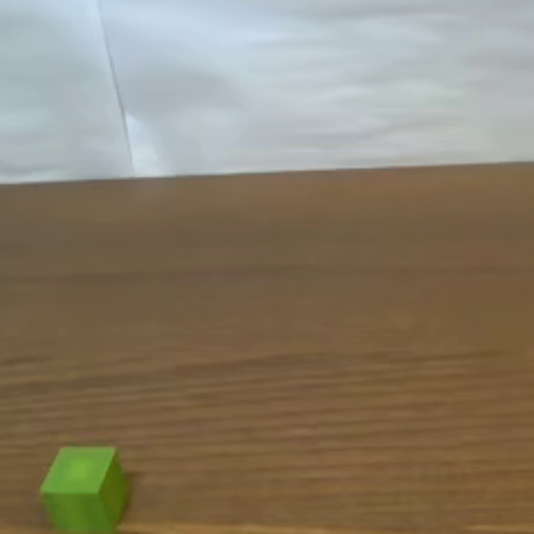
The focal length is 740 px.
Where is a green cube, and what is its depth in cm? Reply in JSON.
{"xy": [84, 488], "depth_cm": 30.8}
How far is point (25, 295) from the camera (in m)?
0.496
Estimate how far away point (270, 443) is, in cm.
35.9
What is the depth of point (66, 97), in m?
0.622
